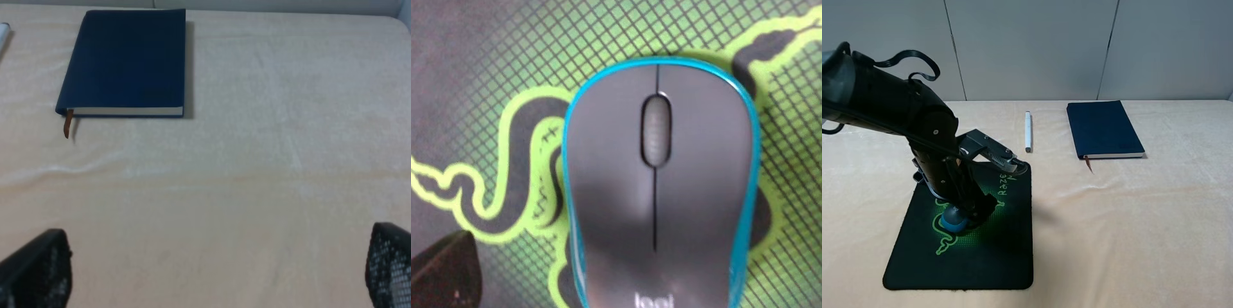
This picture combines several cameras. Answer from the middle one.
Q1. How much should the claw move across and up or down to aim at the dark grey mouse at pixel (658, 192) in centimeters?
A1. 0.2 cm right and 2.2 cm up.

